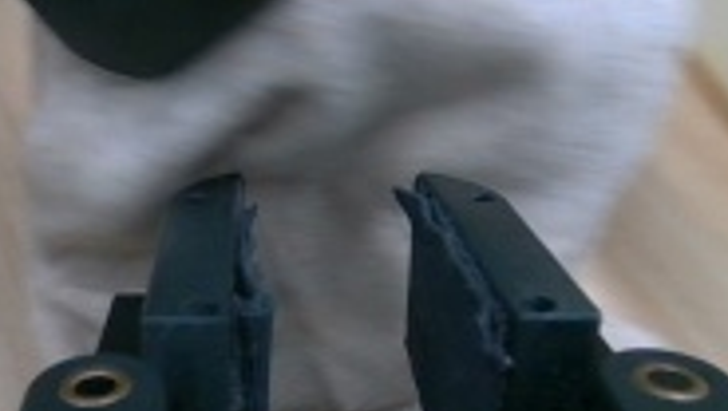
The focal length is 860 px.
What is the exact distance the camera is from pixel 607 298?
143mm

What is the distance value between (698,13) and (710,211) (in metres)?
0.04

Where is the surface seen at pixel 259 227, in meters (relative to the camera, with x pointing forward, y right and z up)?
(0.094, -0.012, -0.002)

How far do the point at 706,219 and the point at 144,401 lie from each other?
0.12 metres

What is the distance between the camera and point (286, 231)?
96 mm

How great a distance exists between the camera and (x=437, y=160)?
9.5cm

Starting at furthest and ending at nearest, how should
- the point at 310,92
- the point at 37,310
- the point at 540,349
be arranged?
the point at 37,310
the point at 310,92
the point at 540,349

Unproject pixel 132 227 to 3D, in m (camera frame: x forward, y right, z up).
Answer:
(0.090, -0.025, -0.002)

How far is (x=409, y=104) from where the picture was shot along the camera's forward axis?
0.291 feet

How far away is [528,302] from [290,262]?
0.110ft

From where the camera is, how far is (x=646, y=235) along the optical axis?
151mm

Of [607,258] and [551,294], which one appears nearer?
[551,294]

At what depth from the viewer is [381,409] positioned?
119 millimetres

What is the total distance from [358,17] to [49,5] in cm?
3.1

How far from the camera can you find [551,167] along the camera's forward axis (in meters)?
0.10

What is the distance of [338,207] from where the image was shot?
0.315 feet

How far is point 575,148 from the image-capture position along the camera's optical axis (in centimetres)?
9.5

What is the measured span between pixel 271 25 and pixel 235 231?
0.066 feet

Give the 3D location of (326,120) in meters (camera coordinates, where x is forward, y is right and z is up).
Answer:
(0.089, -0.004, 0.009)

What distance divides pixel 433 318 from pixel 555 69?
28 mm

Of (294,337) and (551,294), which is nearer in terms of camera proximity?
(551,294)

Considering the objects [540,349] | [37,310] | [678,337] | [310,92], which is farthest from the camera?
[678,337]
